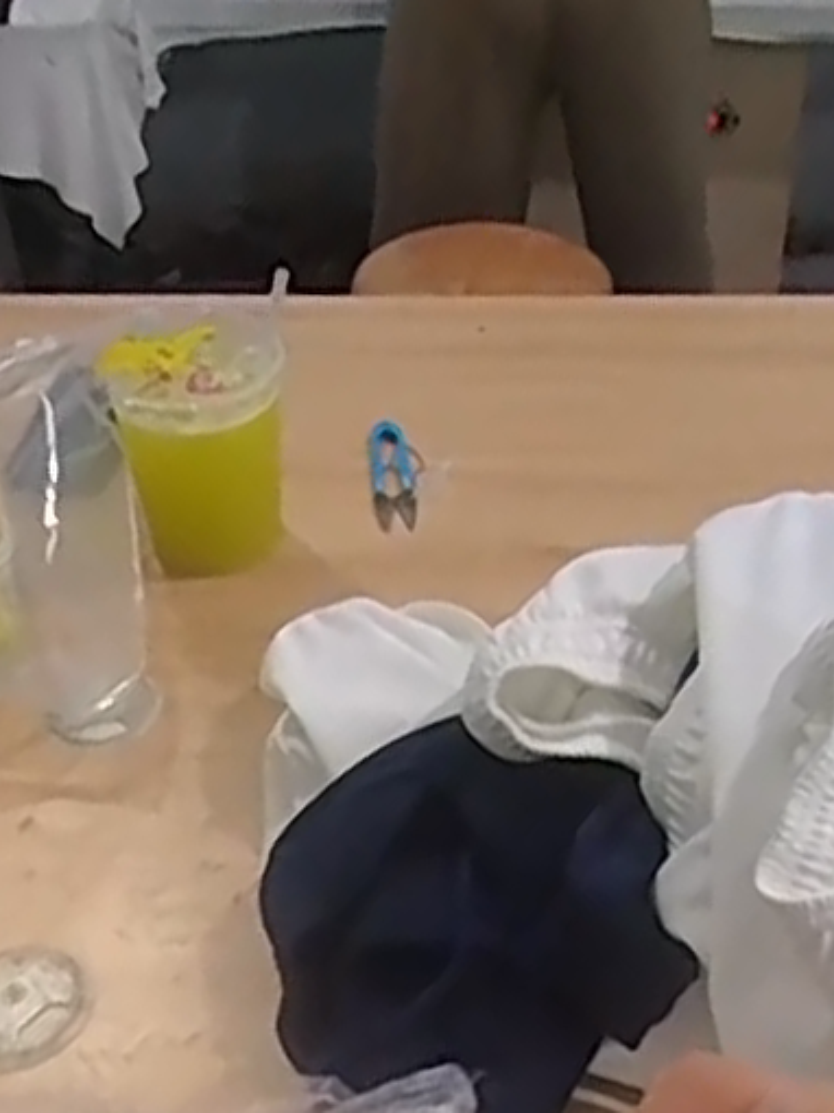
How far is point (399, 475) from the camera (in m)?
1.018
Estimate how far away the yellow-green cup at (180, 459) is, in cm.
91.7
